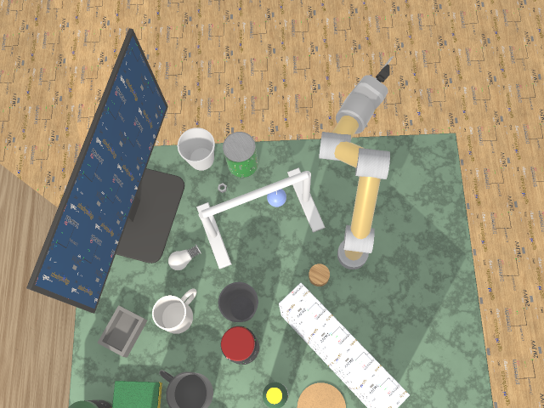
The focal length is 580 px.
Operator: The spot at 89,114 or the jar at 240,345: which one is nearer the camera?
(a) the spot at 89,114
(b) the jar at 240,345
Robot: b
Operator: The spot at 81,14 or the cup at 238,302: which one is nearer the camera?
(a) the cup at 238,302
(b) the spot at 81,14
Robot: a
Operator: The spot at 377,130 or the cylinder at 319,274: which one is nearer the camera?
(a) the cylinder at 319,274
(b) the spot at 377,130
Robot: a
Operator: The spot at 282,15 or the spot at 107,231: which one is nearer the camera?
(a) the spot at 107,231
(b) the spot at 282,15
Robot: a
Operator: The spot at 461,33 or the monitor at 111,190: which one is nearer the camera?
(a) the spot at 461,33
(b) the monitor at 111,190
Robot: b
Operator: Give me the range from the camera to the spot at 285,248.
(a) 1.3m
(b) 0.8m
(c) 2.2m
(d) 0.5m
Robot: a
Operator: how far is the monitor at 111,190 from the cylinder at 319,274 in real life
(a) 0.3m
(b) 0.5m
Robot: b
